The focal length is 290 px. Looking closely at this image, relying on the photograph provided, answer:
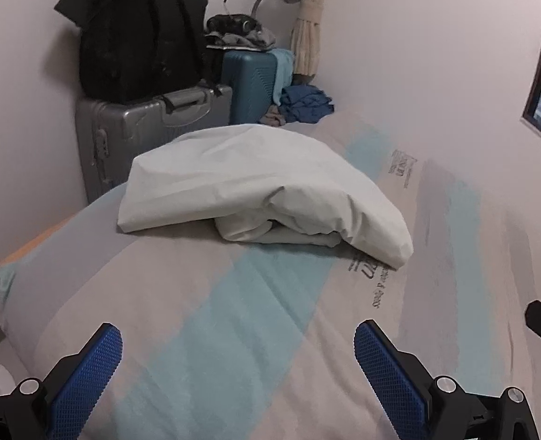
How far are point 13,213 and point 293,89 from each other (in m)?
1.127

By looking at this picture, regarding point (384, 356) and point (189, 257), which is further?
point (189, 257)

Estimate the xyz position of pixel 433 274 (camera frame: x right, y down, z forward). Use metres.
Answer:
(0.375, 0.113, 0.578)

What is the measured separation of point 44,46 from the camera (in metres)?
0.485

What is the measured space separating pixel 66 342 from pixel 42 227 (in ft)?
2.144

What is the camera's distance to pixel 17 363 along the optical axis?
0.622m

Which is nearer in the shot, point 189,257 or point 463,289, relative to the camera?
point 189,257

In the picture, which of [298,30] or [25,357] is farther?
[298,30]

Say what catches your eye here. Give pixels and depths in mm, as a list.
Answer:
- black backpack (141, 28): 551 mm
- grey suitcase (150, 127): 662 mm

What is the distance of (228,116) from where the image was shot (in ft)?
3.075

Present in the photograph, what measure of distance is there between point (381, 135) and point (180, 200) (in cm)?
100.2

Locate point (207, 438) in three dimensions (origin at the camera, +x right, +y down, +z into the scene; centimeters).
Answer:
(-6.0, 22.9, 23.7)

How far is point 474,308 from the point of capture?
0.518 meters

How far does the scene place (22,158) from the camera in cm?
57.7

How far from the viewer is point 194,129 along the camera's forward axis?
0.819 m

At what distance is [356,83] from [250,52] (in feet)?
1.692

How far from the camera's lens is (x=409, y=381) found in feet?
0.219

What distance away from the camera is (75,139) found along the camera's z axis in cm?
71.4
